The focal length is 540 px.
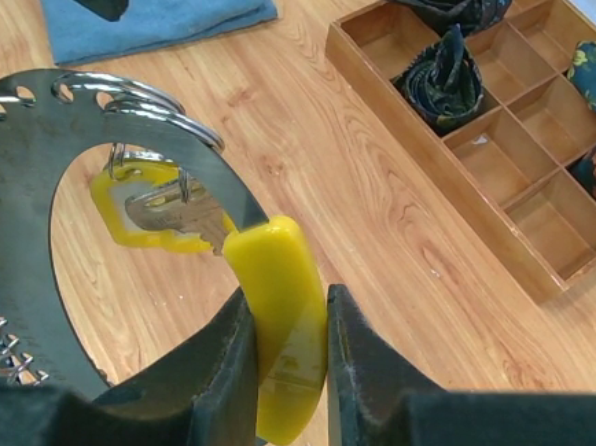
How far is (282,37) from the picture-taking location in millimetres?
598

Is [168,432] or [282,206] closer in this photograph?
[168,432]

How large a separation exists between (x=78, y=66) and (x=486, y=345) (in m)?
0.488

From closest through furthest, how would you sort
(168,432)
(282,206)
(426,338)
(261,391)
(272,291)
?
1. (168,432)
2. (261,391)
3. (272,291)
4. (426,338)
5. (282,206)

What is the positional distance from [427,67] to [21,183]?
46.7 centimetres

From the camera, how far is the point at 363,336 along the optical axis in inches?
3.96

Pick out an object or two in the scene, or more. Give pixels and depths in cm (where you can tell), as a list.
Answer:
- yellow cover (286, 327): 11.2 cm
- keyring (14, 155)

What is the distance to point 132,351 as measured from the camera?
1.455 ft

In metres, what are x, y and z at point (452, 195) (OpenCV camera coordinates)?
(0.151, -0.027, 0.518)

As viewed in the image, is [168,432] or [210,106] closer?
[168,432]

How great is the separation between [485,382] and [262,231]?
1.358ft

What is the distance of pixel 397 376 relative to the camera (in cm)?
8.3

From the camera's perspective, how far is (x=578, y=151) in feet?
1.830

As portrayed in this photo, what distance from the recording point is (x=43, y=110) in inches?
3.96

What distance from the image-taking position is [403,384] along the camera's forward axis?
0.080 metres

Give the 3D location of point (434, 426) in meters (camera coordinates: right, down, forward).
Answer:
(0.008, 0.012, 0.032)

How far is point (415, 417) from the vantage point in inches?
1.27

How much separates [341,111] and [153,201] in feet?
1.525
